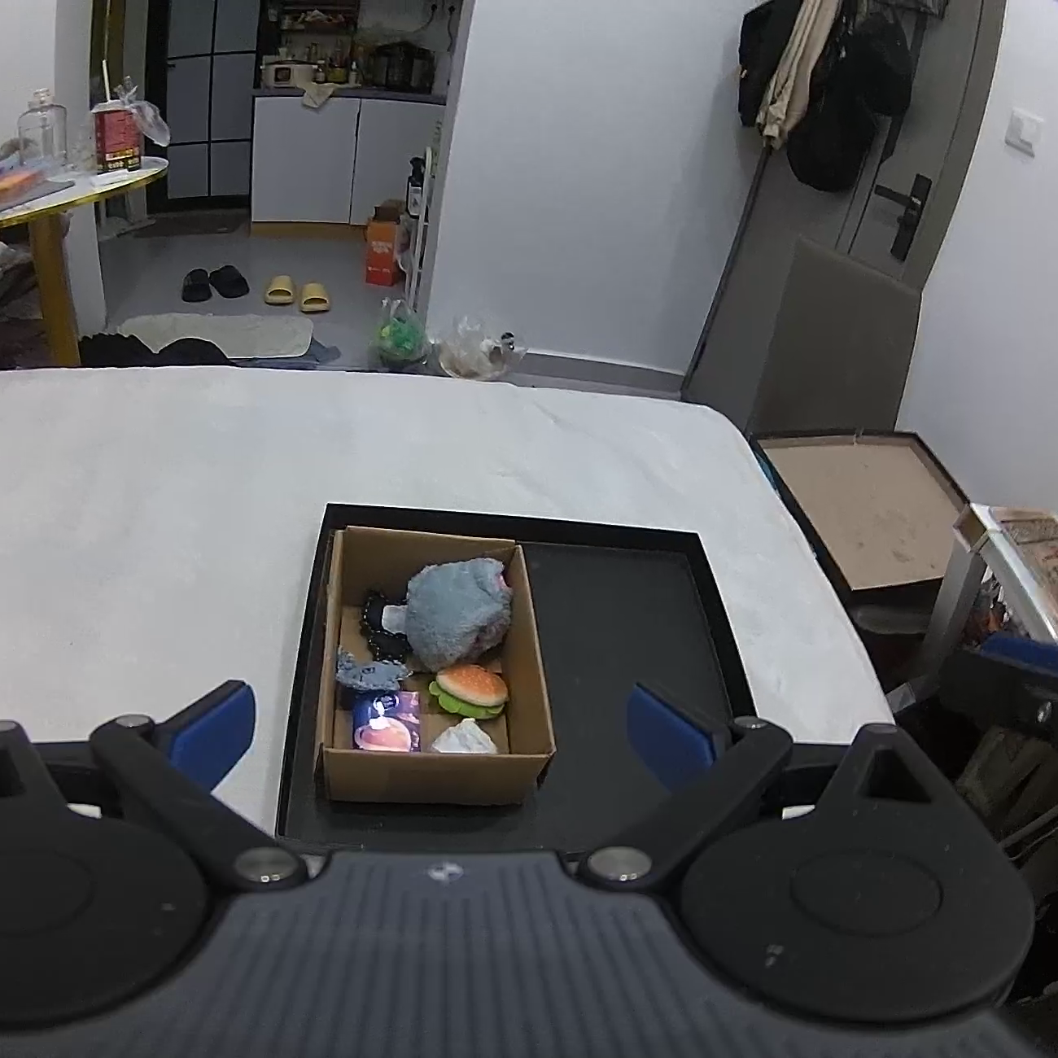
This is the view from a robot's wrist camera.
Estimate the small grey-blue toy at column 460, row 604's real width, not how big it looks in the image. Something like 7.7 cm.
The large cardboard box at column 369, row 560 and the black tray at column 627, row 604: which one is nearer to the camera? Closer: the large cardboard box
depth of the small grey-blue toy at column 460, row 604 Estimated at 42.8 cm.
